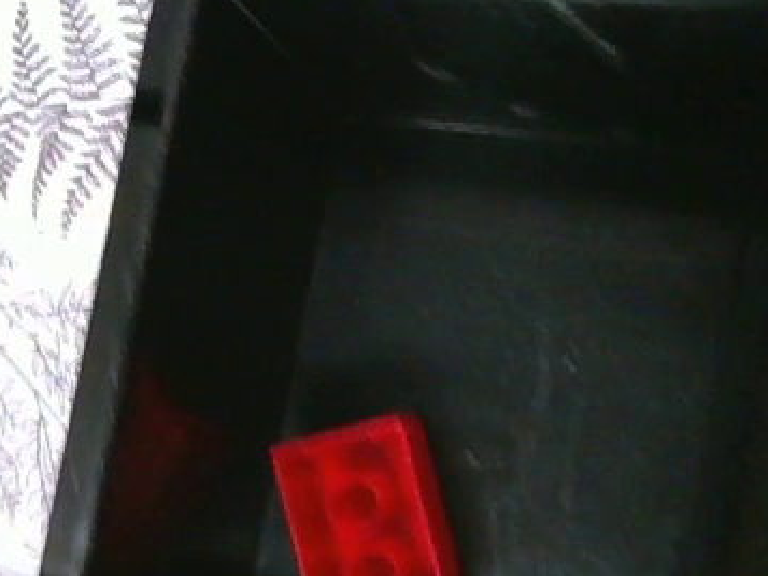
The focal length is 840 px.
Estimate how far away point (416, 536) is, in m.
0.183
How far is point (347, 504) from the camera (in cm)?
18.9
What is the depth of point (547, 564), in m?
0.194
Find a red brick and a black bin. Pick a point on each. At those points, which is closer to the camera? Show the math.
Red brick: at (368, 536), depth: about 18.6 cm
Black bin: at (177, 269), depth: about 15.4 cm
Depths: 15.4 < 18.6
Closer: black bin
